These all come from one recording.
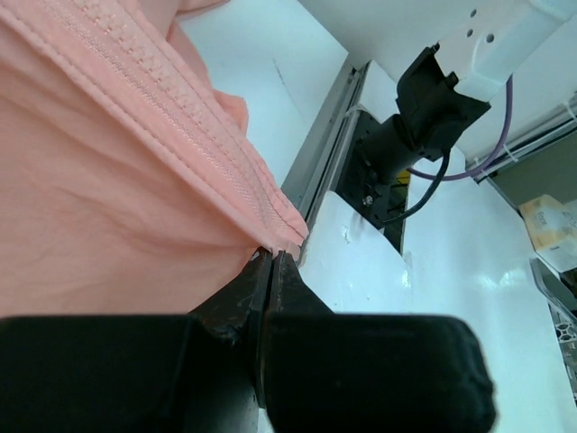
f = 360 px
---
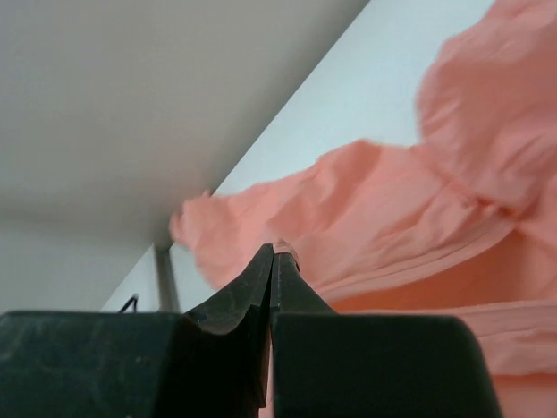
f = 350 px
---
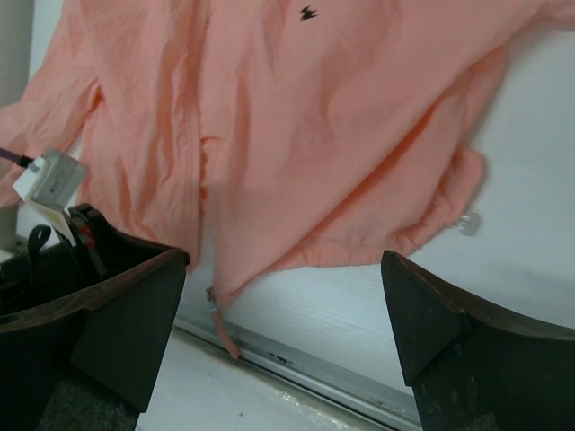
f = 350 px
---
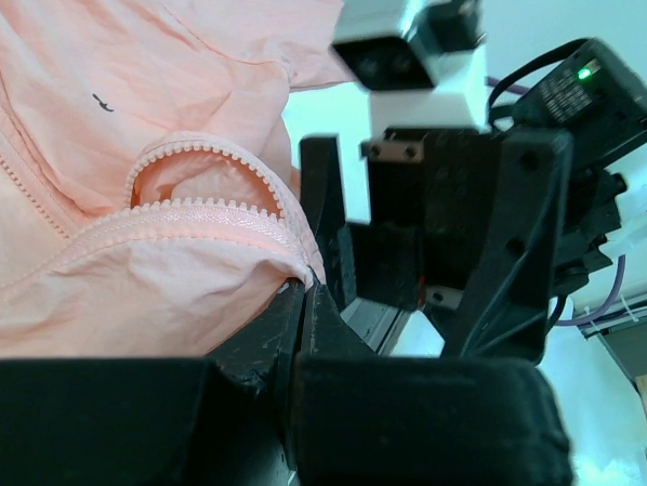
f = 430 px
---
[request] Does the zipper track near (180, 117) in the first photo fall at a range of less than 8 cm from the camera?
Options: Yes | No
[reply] No
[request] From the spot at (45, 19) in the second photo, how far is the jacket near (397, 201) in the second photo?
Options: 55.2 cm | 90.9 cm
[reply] 55.2 cm
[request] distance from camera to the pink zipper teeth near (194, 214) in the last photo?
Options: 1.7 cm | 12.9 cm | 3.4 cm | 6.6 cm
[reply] 12.9 cm
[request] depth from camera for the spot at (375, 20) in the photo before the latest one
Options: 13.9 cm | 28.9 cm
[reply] 28.9 cm
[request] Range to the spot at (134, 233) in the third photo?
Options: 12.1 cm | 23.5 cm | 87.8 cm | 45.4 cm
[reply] 45.4 cm
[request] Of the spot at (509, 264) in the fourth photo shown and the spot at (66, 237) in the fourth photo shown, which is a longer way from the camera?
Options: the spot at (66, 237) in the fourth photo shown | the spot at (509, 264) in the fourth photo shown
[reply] the spot at (66, 237) in the fourth photo shown
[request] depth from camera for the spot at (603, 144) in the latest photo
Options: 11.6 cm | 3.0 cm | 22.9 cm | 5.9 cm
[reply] 22.9 cm
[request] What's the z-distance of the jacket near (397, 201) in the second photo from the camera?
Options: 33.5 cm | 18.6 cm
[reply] 33.5 cm
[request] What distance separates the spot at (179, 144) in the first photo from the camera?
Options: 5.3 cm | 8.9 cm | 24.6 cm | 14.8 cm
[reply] 14.8 cm
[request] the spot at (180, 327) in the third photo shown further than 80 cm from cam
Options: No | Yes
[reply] No
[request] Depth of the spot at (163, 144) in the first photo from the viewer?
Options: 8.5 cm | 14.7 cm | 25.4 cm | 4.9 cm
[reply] 14.7 cm
